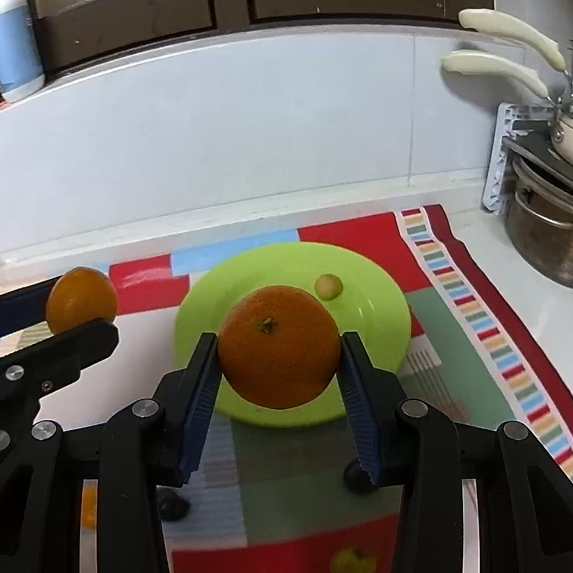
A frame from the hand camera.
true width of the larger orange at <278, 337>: 38 mm
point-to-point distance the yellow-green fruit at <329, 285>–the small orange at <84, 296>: 250 mm
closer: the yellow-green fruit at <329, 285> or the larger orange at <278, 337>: the larger orange
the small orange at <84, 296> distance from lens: 125 mm
